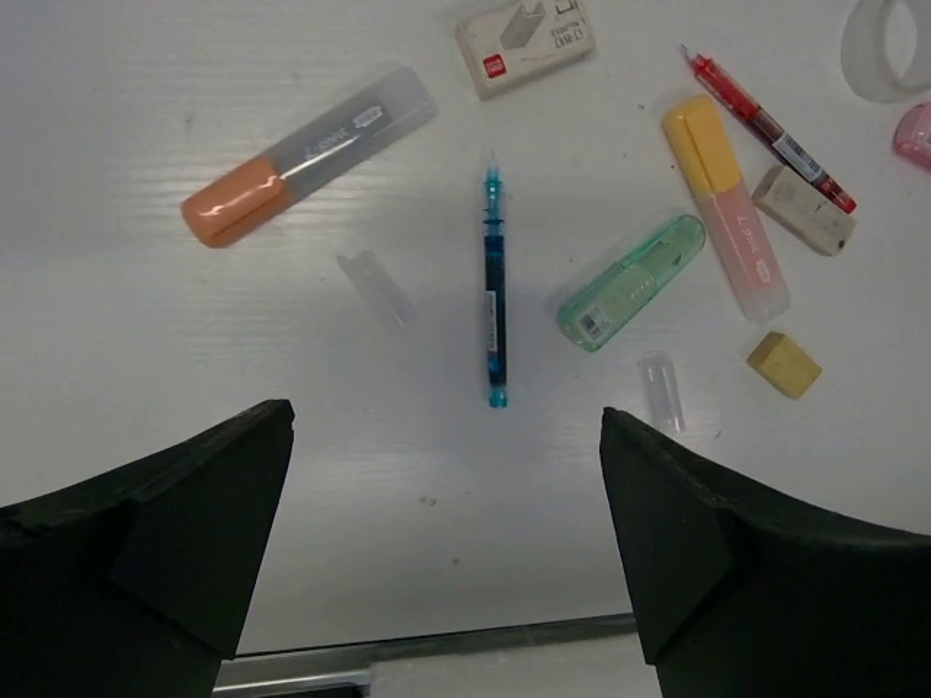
the thin blue pen depth ... 27.4 cm
fingertips to the white eraser at x=783, y=195 ... 22.9 cm
left or right the pink marker at x=693, y=127 ... right
